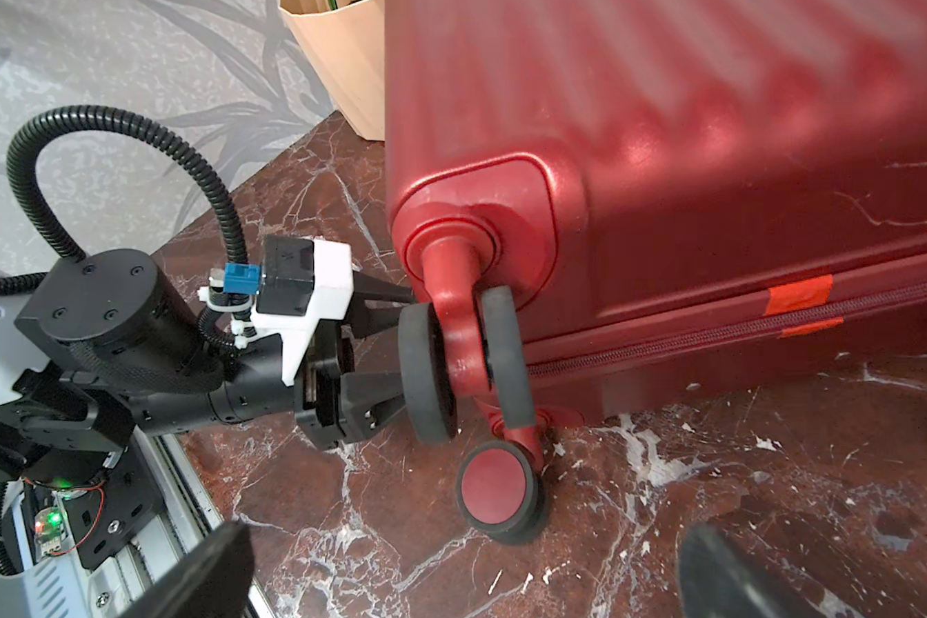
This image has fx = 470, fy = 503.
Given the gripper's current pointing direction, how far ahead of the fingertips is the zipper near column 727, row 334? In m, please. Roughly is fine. 0.15 meters
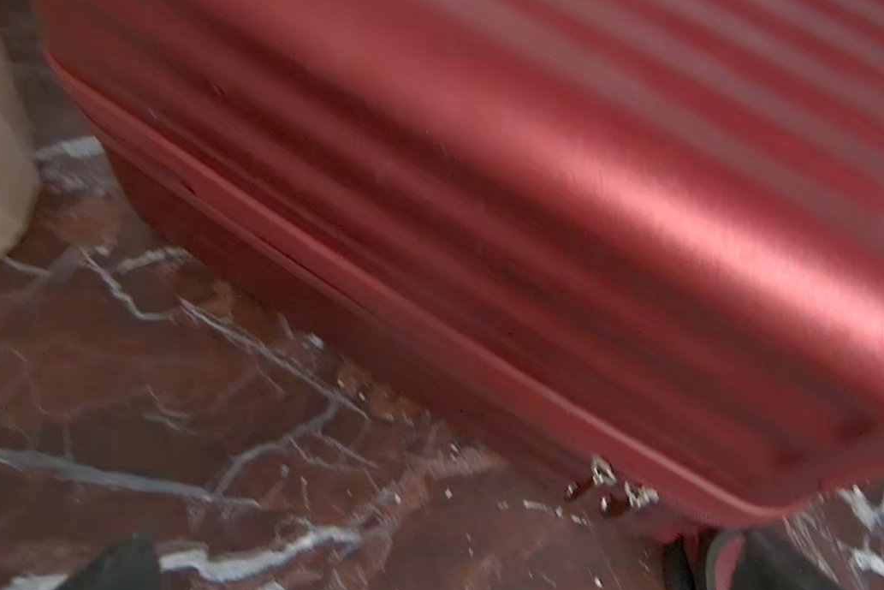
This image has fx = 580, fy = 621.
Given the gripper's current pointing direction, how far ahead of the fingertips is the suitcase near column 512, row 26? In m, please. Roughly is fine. 0.14 meters
